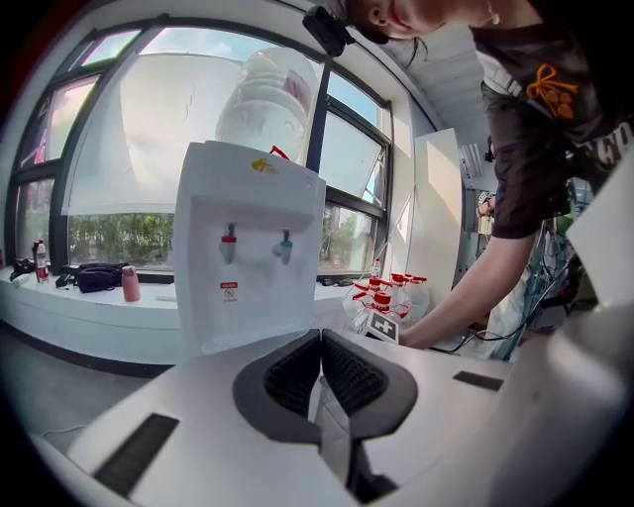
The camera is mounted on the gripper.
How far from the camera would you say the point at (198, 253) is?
about 216 mm
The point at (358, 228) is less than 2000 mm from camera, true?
yes
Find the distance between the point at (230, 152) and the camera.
about 212 mm
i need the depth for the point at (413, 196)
about 1214 mm
